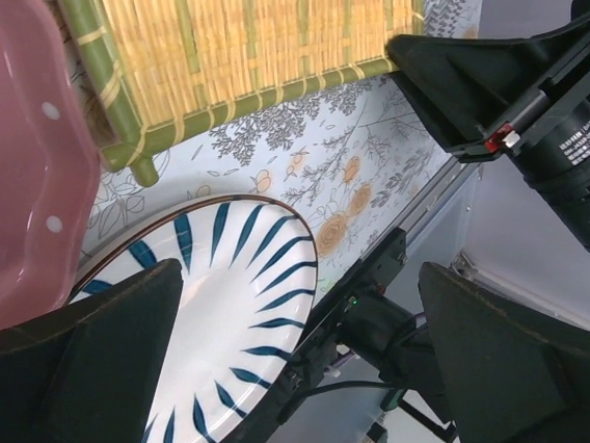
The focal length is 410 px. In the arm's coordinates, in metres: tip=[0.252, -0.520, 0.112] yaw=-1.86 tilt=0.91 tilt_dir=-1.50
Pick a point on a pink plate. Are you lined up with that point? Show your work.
Pink plate: pixel (37, 155)
Spot straight below the gripper: (187, 207)
Error right in the picture ≈ -0.046 m
Error up in the picture ≈ 0.035 m
Picture right, in the arm's axes = (cos(yaw), sin(yaw)) = (cos(-1.86), sin(-1.86)) = (-0.285, -0.958)
Picture up, in the arm's axes = (-sin(yaw), cos(yaw)) = (0.958, -0.285)
Move = error right · picture right + error up · picture up = -0.046 · (-0.285, -0.958) + 0.035 · (0.958, -0.285) = (0.047, 0.034) m
Target = tip + move = (0.252, -0.520) + (0.047, 0.034) = (0.299, -0.486) m
Distance to move = √(0.047² + 0.034²) = 0.058 m
Lined up (within 0.02 m)? 0.058 ≥ 0.02, so no
